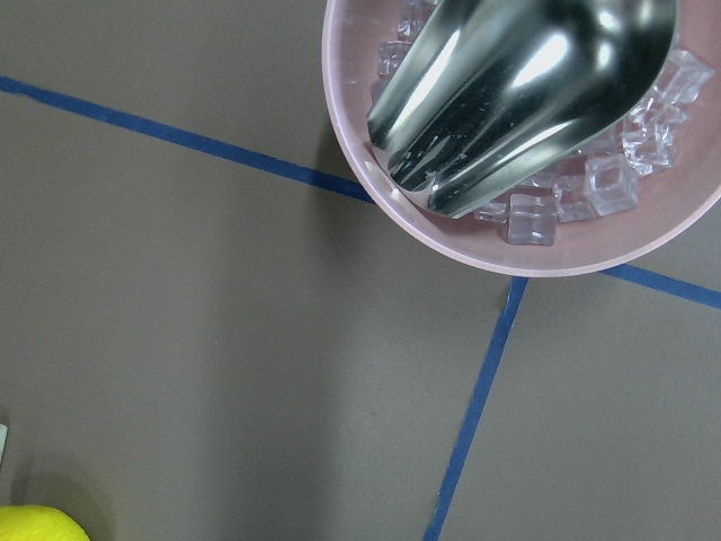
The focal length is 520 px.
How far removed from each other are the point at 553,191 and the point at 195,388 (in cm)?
26.4

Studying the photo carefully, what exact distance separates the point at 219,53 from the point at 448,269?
0.667 feet

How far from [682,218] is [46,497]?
443 millimetres

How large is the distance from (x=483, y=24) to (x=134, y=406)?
32.5cm

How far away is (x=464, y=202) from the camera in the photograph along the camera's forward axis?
0.269 m

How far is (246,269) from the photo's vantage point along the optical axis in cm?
34.8

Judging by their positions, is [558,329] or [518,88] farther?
[558,329]

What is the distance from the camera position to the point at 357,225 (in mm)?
340

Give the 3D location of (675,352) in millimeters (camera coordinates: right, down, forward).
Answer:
(202, 54, 335)

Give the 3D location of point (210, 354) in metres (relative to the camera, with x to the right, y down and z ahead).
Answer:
(-0.104, 0.059, 0.357)

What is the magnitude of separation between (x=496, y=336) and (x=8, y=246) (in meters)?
0.338

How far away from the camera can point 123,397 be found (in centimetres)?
36.4

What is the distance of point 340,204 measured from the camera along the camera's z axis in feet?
1.114

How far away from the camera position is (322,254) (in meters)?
0.344

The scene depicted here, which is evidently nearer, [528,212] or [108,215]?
[528,212]

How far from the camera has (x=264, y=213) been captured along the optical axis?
1.127 feet

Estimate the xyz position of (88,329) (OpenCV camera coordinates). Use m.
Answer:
(-0.189, 0.042, 0.361)

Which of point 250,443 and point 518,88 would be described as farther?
point 250,443

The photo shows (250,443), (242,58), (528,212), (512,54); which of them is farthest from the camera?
(250,443)

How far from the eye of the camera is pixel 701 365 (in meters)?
0.335

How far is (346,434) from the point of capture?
35.6 centimetres

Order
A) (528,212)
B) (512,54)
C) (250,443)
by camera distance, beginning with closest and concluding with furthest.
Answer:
(512,54), (528,212), (250,443)

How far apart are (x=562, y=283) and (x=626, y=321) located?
1.89 inches
